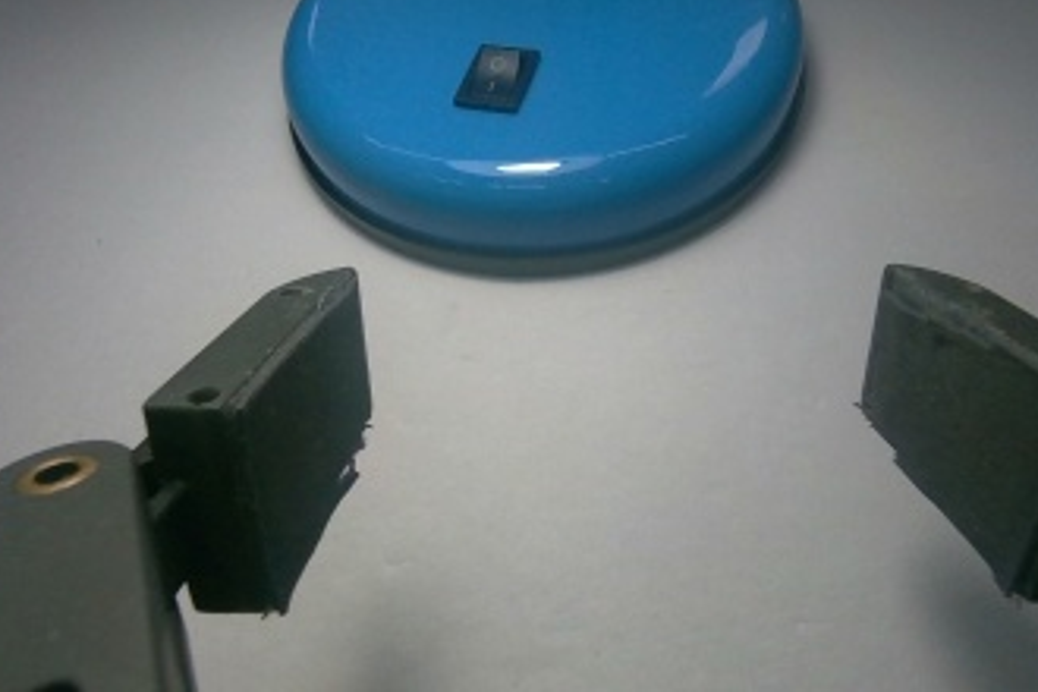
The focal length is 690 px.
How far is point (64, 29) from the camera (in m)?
0.23
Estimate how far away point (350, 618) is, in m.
0.12
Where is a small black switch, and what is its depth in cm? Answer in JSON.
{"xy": [492, 89], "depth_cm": 15.9}
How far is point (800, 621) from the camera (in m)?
0.12
